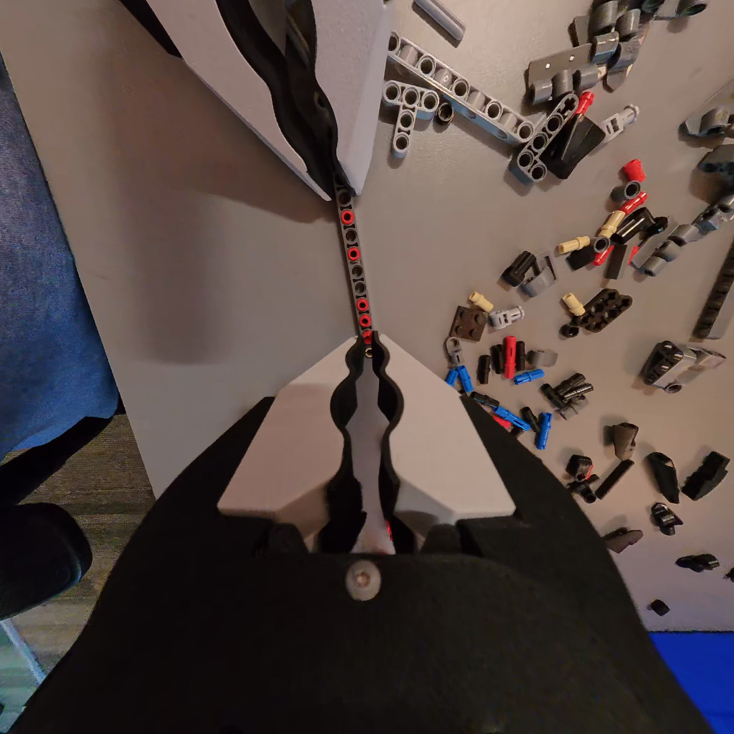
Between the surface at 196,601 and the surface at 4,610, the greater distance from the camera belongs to the surface at 4,610.
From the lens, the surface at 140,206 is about 5.8 in away.
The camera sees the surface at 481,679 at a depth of 1.6 in.
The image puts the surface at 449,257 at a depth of 6.1 in.
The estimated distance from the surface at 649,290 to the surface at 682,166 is 2.2 in.
